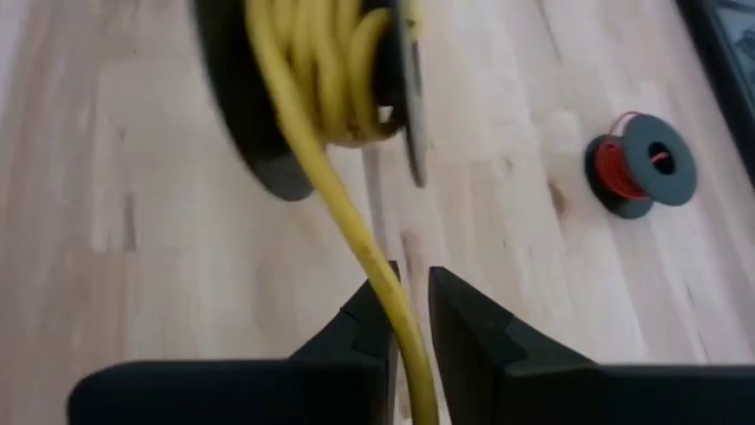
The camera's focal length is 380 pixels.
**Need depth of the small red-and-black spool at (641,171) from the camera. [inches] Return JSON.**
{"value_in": 9.7}

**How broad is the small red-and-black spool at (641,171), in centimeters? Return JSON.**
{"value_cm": 7.0}

